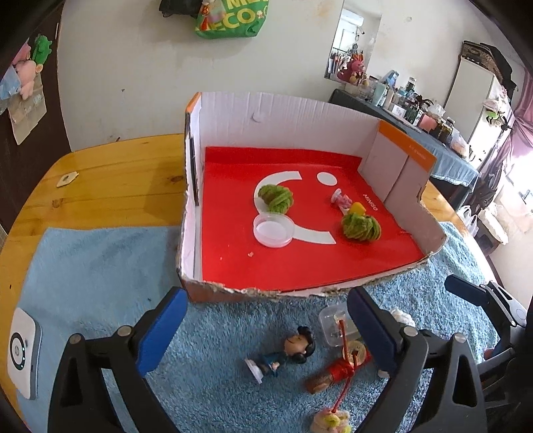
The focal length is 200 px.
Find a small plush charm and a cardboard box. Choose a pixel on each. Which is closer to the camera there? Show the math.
Small plush charm: at (276, 196), depth ≈ 21.4 cm
Cardboard box: at (395, 166), depth ≈ 25.3 cm
Depths: 21.4 < 25.3
Closer: small plush charm
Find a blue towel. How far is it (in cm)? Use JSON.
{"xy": [212, 343], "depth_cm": 13.3}
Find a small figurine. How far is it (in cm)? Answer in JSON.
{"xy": [298, 347], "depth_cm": 12.4}
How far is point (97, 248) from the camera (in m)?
0.16
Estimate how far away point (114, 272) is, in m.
0.15
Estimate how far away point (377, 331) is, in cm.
7.3
